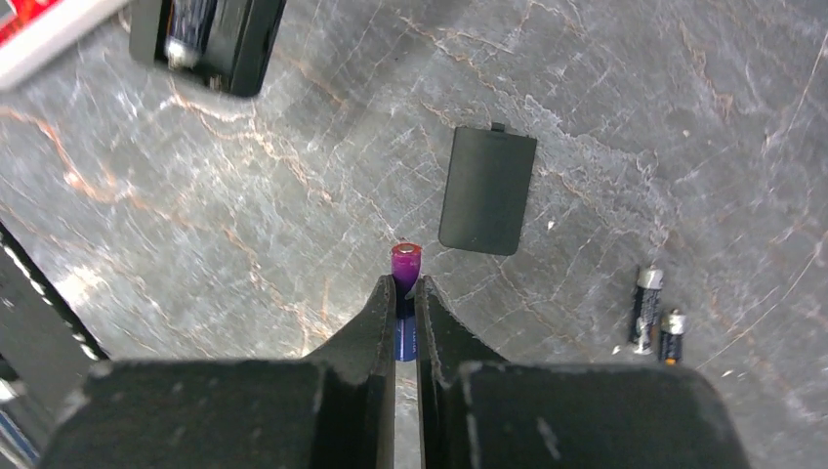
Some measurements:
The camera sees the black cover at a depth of 0.195 m.
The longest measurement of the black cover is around 0.060 m.
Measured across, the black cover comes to 0.039 m.
